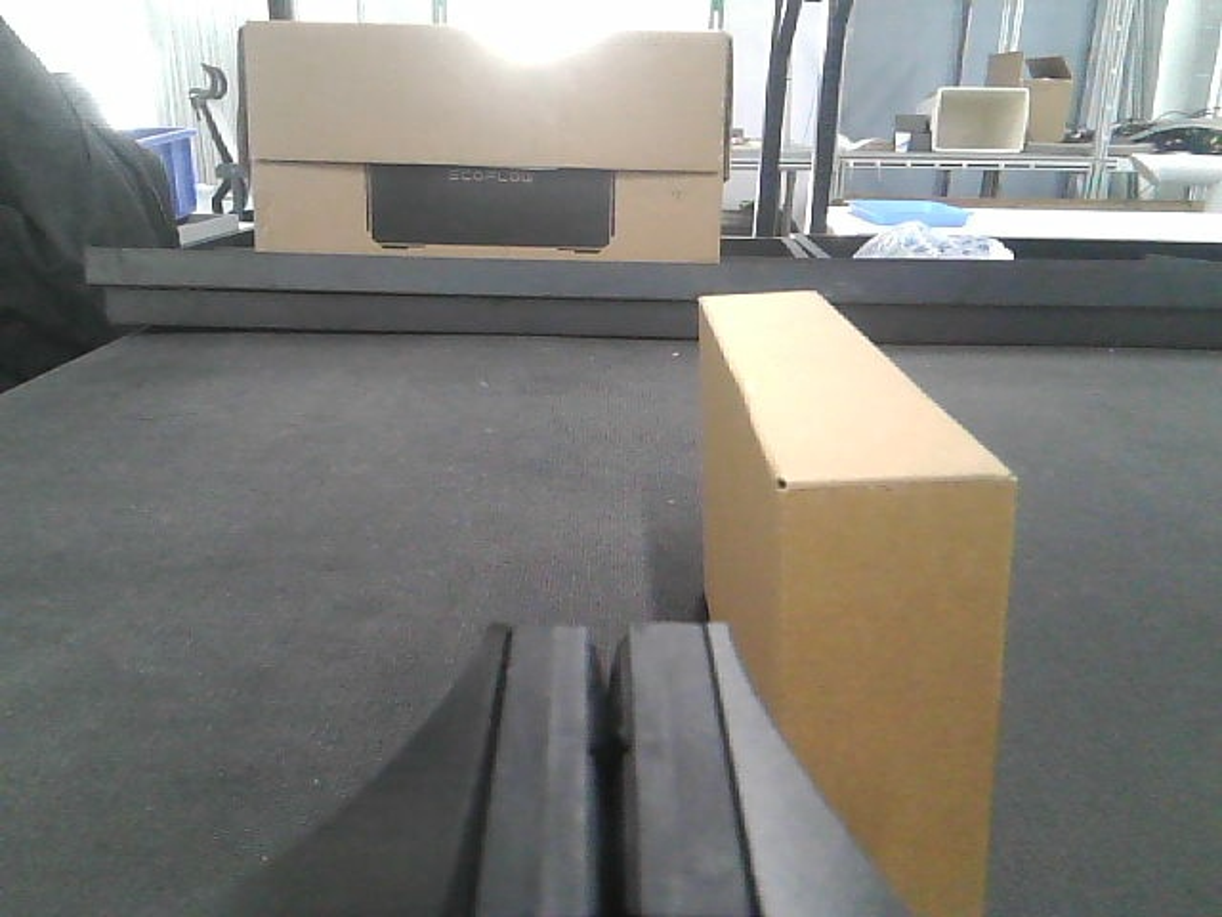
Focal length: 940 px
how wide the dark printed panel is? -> About 2.9 inches
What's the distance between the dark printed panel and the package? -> About 30.6 inches
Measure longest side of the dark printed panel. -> About 9.5 inches
